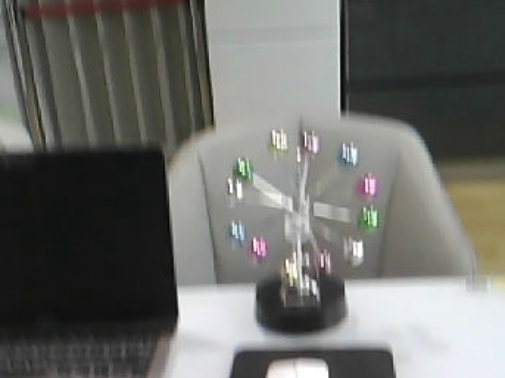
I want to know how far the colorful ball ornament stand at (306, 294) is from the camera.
It's about 80.1 cm away.
